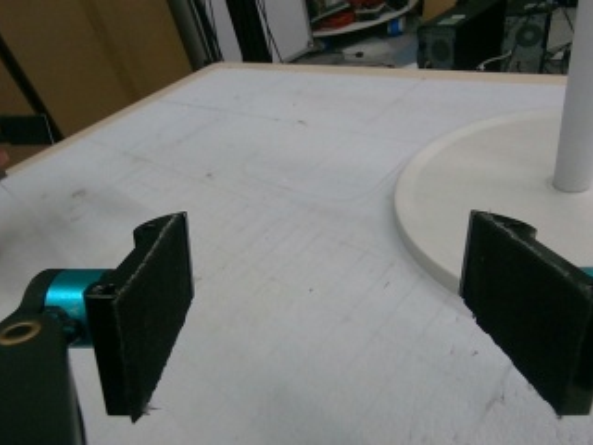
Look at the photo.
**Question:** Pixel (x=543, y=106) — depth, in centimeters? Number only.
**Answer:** 35

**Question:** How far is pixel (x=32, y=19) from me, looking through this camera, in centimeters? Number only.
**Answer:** 161

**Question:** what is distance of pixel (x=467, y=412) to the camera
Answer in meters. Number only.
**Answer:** 0.17

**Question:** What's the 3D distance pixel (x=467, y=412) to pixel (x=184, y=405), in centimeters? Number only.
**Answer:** 13

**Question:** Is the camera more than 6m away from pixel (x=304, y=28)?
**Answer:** no

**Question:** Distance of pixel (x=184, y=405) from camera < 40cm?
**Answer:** yes

